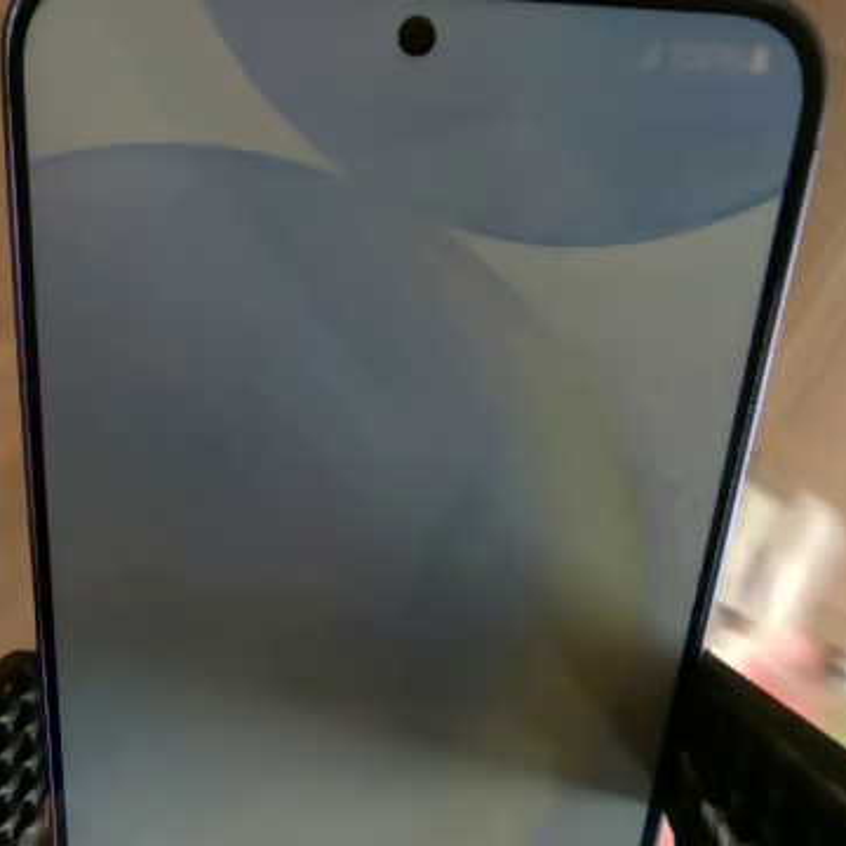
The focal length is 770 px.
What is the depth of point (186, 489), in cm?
8.1
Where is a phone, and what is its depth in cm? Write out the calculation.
Location: (407, 224)
Edges: (27, 423), (750, 423)
Apparent size = 750 - 27 = 723 px
Actual size ≈ 7.4 cm
Distance from the camera = focal length × actual size / apparent size = 770 × 7.4 / 723 = 7.9 cm
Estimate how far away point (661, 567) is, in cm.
8.1
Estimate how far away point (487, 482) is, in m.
0.080
